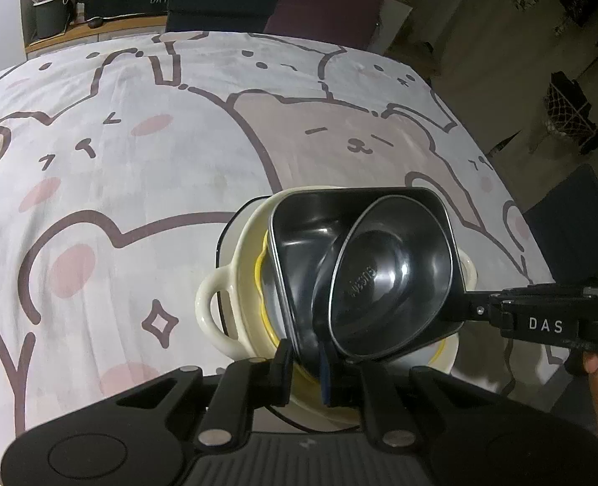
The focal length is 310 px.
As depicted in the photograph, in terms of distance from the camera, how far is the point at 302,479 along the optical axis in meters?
0.044

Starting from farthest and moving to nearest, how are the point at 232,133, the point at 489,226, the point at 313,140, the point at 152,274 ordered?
the point at 489,226 → the point at 313,140 → the point at 232,133 → the point at 152,274

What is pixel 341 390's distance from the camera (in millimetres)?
90

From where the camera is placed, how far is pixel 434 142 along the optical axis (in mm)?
474

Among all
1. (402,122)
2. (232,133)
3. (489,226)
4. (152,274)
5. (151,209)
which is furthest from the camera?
(402,122)

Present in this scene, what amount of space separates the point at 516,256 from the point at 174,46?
25.05 inches

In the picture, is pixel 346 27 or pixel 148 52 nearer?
pixel 148 52

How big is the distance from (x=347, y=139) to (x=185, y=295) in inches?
11.25

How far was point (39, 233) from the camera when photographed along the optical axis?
8.37 inches

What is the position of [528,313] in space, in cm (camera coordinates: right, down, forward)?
(12.0, 3.3, 12.8)

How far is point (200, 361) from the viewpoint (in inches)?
8.34

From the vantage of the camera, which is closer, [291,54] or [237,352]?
[237,352]

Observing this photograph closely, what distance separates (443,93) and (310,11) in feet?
5.462

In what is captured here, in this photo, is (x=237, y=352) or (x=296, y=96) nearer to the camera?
(x=237, y=352)

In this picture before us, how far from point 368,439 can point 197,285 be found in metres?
0.209

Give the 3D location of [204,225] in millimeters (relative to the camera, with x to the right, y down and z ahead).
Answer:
(-84, -16, 270)

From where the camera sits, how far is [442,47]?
240.8 cm

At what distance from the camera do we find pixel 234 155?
0.321m

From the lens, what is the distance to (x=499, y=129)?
6.861ft

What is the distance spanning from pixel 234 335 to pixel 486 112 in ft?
9.360

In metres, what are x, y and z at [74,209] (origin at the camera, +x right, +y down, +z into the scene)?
(-0.209, -0.037, 0.235)

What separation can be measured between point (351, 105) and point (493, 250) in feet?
0.985

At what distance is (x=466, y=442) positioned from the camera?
0.049 meters
